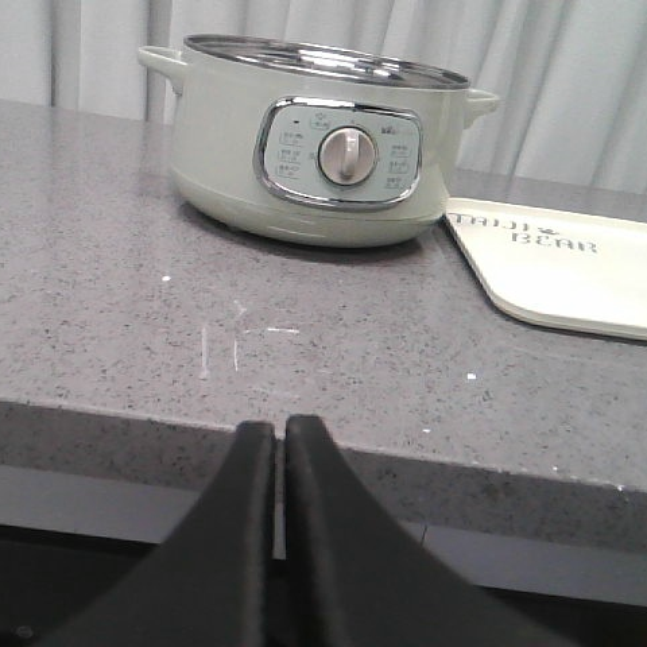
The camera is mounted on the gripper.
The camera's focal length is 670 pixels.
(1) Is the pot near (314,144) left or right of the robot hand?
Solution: right
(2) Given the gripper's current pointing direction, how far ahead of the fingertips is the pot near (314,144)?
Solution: about 36.5 centimetres
